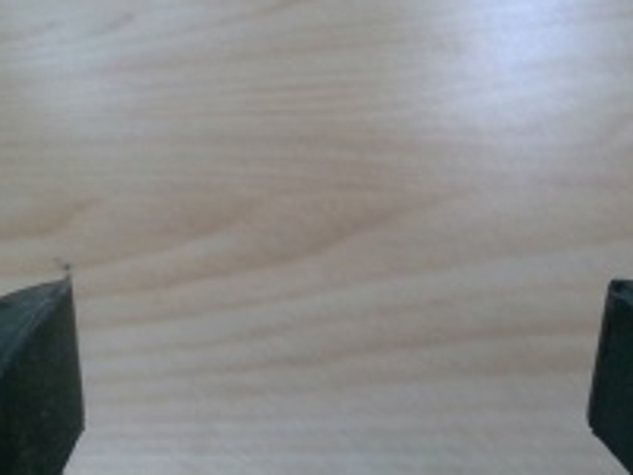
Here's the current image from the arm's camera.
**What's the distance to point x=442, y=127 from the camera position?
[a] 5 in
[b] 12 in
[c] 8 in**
c

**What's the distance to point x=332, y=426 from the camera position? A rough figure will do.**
6 in

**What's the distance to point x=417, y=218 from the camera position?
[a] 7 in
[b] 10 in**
a

